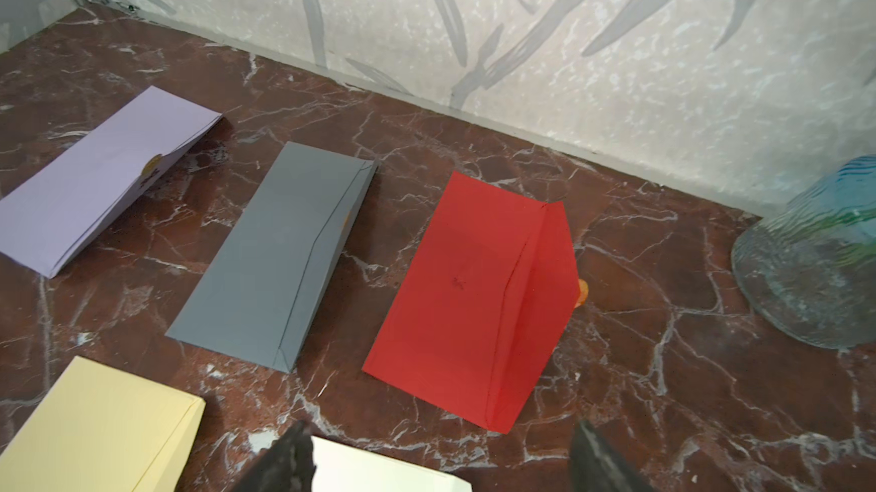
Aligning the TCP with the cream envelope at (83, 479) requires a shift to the left.
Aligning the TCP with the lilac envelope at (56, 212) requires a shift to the left.
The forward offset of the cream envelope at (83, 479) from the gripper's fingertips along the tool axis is 7.6 cm.
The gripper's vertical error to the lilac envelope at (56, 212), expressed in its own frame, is 3.5 cm down.
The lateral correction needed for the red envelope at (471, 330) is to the right.
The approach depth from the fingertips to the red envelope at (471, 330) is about 17.3 cm.
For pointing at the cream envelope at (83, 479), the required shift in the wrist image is down.
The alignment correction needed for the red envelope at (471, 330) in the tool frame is 2.7 cm right and 11.1 cm down.
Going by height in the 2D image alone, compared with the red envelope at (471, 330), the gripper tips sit lower.
